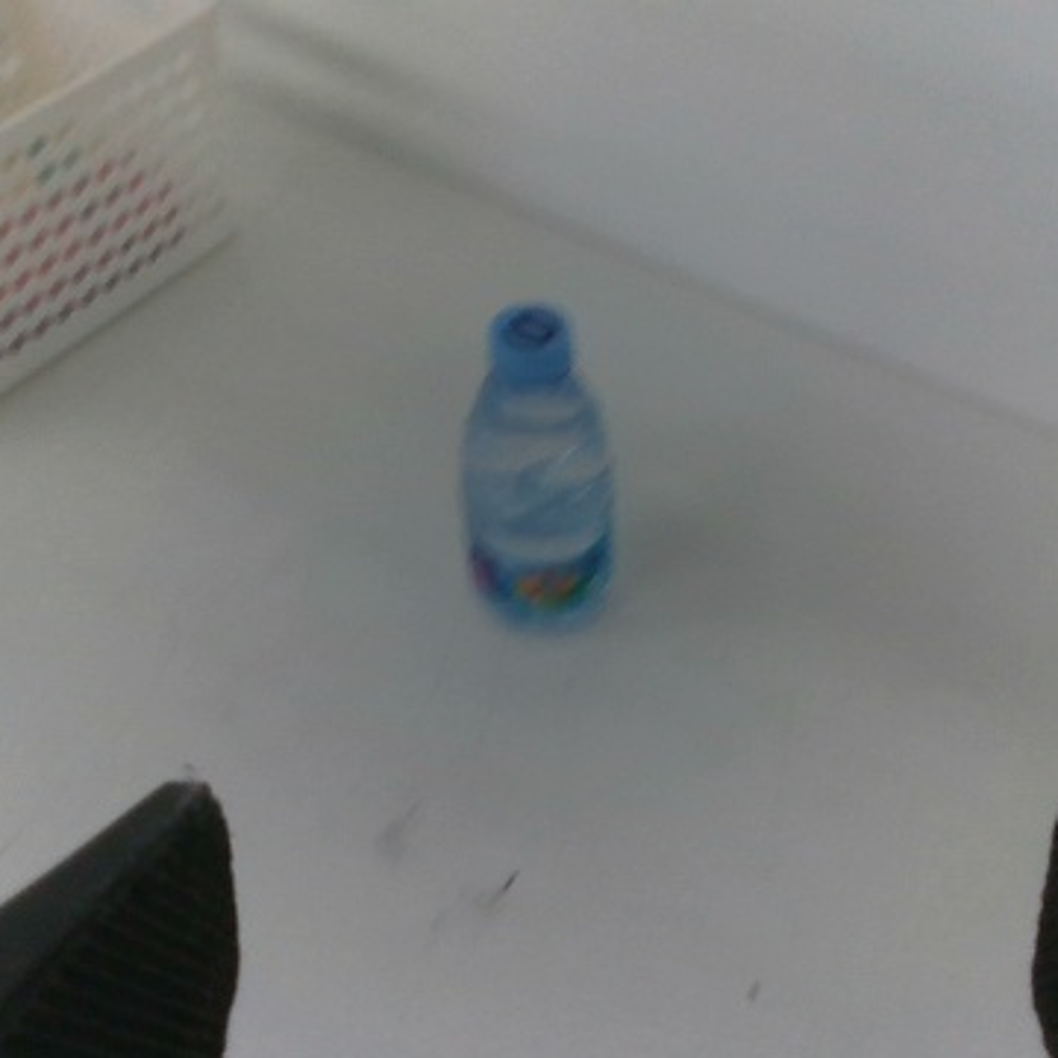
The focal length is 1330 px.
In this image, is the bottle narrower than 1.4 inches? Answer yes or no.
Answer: No
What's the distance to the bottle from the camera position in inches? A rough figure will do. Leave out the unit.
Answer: 20
